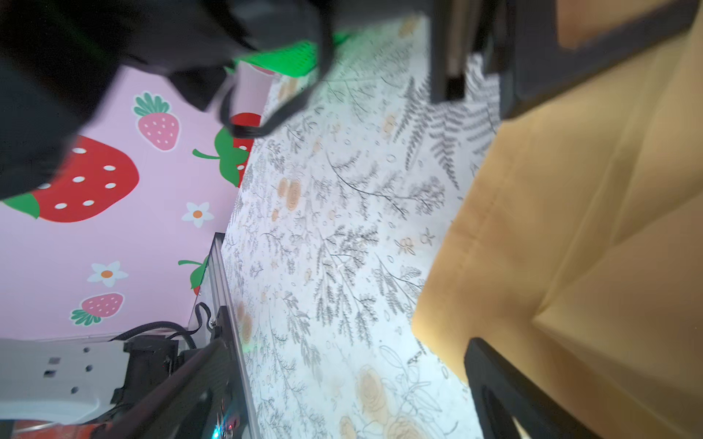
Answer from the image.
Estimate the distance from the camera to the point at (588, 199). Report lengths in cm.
9.6 centimetres

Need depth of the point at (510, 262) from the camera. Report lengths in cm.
11.1 centimetres

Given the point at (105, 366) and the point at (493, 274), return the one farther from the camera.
the point at (105, 366)

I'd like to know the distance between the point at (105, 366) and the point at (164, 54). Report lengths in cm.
34.7 centimetres

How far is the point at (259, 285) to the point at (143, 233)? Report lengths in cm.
36.3 centimetres

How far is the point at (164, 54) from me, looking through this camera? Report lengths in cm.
8.2 centimetres

